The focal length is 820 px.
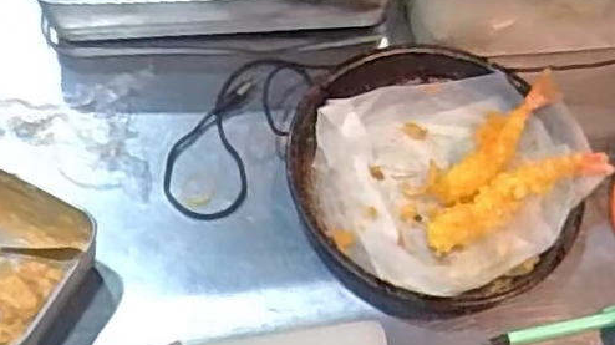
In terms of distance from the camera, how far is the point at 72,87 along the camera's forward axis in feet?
2.008

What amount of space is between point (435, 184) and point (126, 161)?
224 millimetres

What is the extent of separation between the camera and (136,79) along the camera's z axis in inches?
24.73

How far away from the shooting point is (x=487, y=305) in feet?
1.852

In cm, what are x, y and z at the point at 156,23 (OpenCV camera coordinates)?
(-11.4, -11.3, 61.8)

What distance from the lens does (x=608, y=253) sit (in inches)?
23.58

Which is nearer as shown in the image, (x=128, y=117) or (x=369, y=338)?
(x=369, y=338)

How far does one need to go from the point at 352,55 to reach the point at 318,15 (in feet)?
0.136

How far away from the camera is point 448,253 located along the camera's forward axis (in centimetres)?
57.1

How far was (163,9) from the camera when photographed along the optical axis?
604 mm

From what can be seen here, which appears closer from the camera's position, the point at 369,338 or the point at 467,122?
the point at 369,338

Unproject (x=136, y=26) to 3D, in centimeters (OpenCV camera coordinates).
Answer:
(-13.0, -11.0, 62.2)

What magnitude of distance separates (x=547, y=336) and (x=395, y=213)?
0.131 meters

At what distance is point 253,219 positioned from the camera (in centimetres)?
58.4

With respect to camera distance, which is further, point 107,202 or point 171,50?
point 171,50

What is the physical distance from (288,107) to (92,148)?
147 mm

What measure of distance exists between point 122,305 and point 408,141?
0.238 m

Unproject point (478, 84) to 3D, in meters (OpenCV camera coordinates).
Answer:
(0.133, -0.069, 0.640)

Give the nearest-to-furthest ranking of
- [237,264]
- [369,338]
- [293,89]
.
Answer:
[369,338], [237,264], [293,89]

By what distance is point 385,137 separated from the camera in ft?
2.028

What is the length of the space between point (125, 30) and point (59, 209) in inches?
6.38

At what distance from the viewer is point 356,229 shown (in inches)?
22.90

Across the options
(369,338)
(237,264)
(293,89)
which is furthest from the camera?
(293,89)
